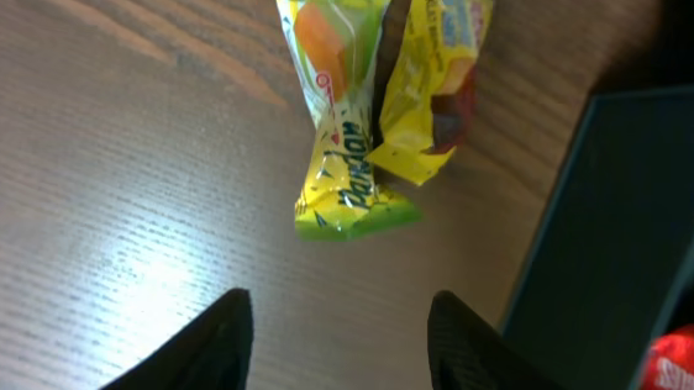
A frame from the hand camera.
**Question:** Ranked by vertical place in the image, with rank 1 nearest the top edge, which of the yellow packet seen at column 429, row 100 or the green-and-yellow snack packet seen at column 330, row 5 has the higher-numbered rank? Return JSON.
**Answer:** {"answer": "the yellow packet"}

**Question:** With image rows numbered from the top starting at zero, is the row number of the yellow packet seen at column 429, row 100 smaller than that of the green-and-yellow snack packet seen at column 330, row 5? Return JSON.
**Answer:** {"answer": "no"}

